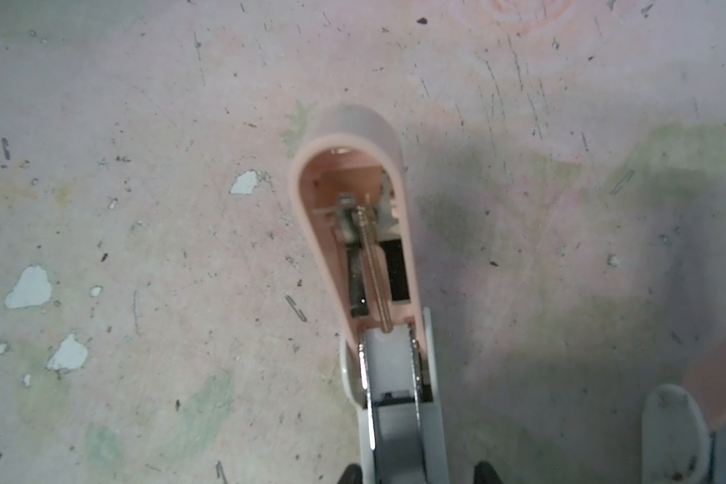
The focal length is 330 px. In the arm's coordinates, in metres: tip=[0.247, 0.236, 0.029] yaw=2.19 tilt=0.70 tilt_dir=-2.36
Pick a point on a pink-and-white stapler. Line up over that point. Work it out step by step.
Pink-and-white stapler: pixel (393, 371)
Where the gripper would land: (410, 477)
Error right in the picture ≈ -0.004 m
Error up in the picture ≈ 0.029 m
Picture right, in the arm's axes = (cos(yaw), sin(yaw)) = (cos(2.19), sin(2.19)) = (-0.580, 0.814)
Picture up, in the arm's axes = (-sin(yaw), cos(yaw)) = (-0.814, -0.580)
Move = error right × picture right + error up × picture up = -0.004 × (-0.580, 0.814) + 0.029 × (-0.814, -0.580) = (-0.021, -0.020) m
Goal = tip + move = (0.247, 0.236) + (-0.021, -0.020) = (0.226, 0.216) m
Length of the move = √((-0.021)² + (-0.020)²) = 0.029 m
Already lined up (within 0.02 m)? 0.029 ≥ 0.02, so no
